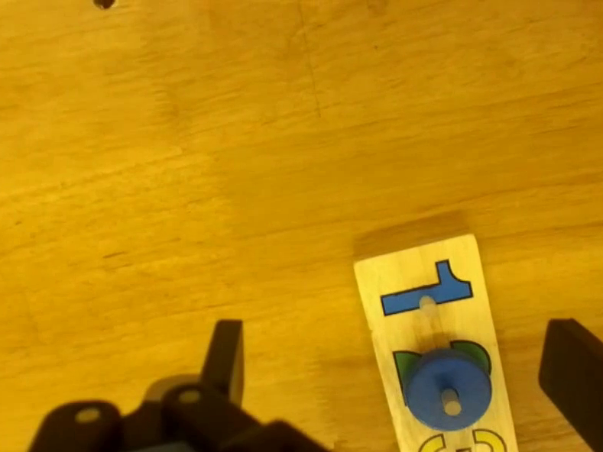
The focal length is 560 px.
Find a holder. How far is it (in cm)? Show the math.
Location: (391, 269)
Edges: (377, 362), (496, 339)
Apparent size = sqrt((496 - 377)**2 + (362 - 339)**2) = 121 px
Real size ~ 5.4 cm
Distance = focal length * real size / apparent size = 560 * 5.4 / 121 = 25.0 cm
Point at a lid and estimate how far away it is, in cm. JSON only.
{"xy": [429, 390], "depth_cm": 24.6}
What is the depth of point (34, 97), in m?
0.247
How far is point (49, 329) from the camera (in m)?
0.277
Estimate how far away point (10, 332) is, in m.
0.280
